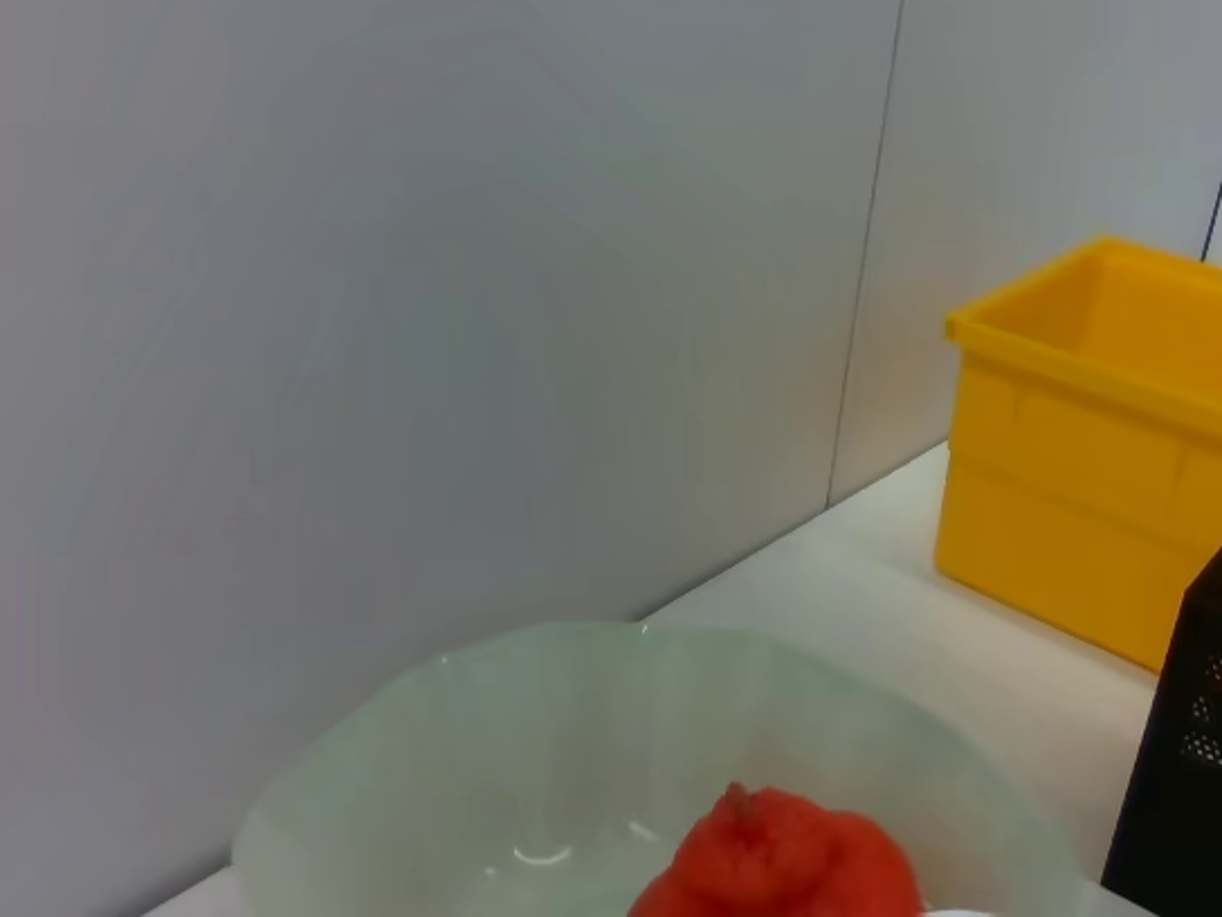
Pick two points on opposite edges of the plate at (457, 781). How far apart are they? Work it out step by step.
Real size ≈ 19.5 cm
Opposite edges: (290, 769), (996, 769)
Size in pixels = 996 − 290 = 706 px
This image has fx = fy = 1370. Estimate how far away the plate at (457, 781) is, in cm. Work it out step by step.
Depth = focal length × real size / size in pixels = 1370 × 19.5 / 706 = 37.8 cm
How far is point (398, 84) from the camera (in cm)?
36.3
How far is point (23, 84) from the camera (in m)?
0.292
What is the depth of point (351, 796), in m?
0.378
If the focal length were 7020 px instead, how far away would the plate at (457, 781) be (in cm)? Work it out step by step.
Depth = focal length × real size / size in pixels = 7020 × 19.5 / 706 = 193.9 cm
